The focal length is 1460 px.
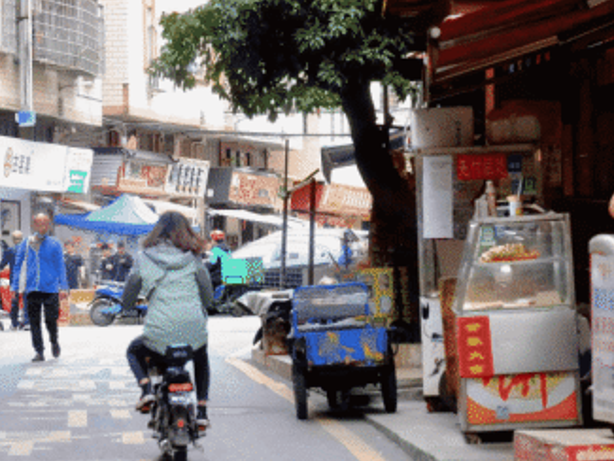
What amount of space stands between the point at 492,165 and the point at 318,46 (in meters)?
4.65

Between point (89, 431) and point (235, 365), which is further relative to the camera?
point (235, 365)

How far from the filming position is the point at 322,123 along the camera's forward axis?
67445 mm

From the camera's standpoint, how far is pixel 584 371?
9977mm

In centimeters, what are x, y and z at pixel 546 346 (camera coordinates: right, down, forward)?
(157, 76, 971)

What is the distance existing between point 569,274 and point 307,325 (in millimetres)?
3374

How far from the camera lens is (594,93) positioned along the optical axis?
49.1 feet

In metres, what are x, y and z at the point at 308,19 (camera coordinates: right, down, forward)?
(0.02, -2.59, 17.94)

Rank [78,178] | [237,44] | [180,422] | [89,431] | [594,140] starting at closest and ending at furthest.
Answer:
1. [180,422]
2. [89,431]
3. [594,140]
4. [237,44]
5. [78,178]

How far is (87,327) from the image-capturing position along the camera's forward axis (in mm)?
29973

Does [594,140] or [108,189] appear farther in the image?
[108,189]

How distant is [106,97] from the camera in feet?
144

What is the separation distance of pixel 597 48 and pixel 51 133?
28223 mm

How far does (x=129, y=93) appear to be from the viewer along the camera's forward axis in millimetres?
44218

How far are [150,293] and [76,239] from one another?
33.6m

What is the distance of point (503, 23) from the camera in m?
11.4

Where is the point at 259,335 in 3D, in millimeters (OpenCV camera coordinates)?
(-607, 1349, 18732)

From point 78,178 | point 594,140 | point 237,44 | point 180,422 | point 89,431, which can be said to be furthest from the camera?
point 78,178

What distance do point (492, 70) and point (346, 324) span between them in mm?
3406

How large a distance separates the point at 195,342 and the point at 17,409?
407 cm

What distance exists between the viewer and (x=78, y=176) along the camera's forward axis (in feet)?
132

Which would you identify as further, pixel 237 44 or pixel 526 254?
pixel 237 44

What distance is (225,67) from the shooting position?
18.6m
